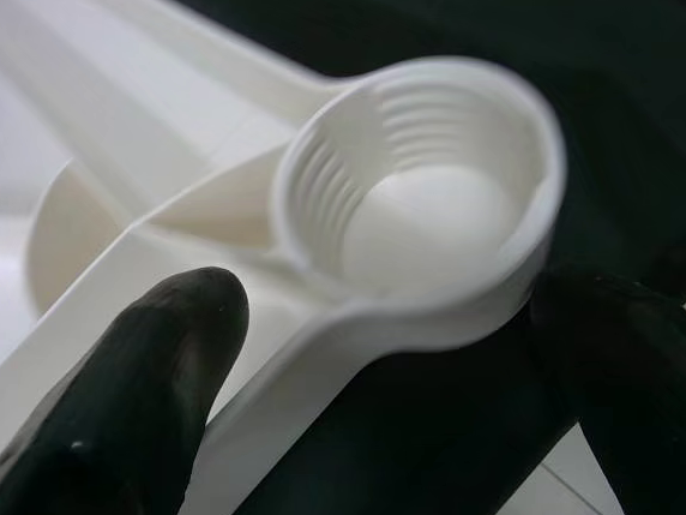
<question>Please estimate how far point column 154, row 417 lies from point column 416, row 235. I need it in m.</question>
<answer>0.078 meters.</answer>
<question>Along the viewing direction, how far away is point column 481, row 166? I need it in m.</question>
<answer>0.122 meters.</answer>
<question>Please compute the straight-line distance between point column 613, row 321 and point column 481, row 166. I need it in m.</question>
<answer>0.060 meters.</answer>
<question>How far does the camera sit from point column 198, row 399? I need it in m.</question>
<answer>0.082 meters.</answer>
